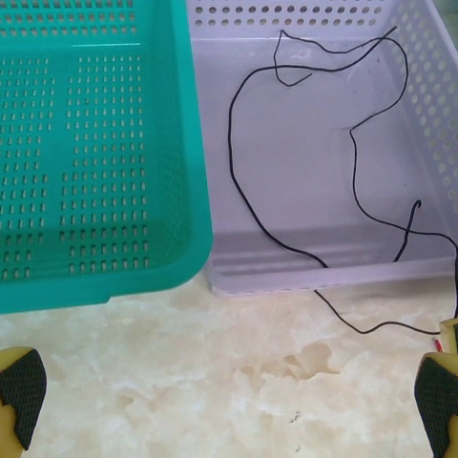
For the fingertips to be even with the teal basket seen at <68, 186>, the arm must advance 0.26 m.
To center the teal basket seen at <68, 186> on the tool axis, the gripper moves 0.15 m to the left and 0.04 m down.
